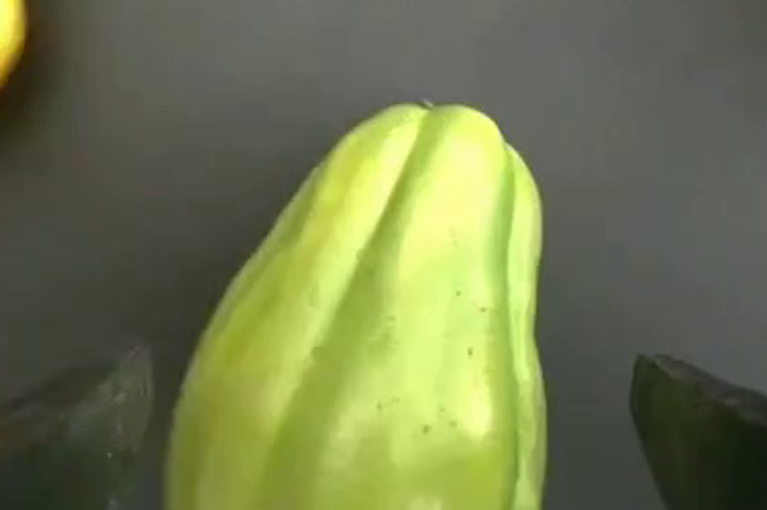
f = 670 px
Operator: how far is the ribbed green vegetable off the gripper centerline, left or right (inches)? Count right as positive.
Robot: -0.2
